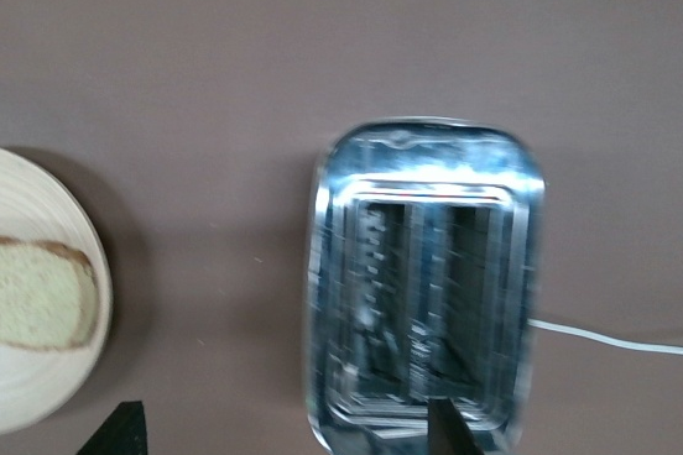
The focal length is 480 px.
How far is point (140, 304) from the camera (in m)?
0.518
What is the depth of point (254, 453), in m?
0.528
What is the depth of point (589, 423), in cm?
51.3
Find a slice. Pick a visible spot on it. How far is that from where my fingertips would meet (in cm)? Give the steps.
Where the fingertips would meet: at (286, 407), depth ≈ 16.4 cm
Slice: at (31, 289), depth ≈ 49.1 cm
Forward = object depth - fingertip depth = 49.1 - 16.4 = 32.7 cm
Right of the fingertips ≈ -28.5 cm
Down from the fingertips ≈ -0.1 cm
Straight-line distance = √(forward² + right² + down²) = √(32.7² + (-28.5)² + (-0.1)²) = 43.4 cm
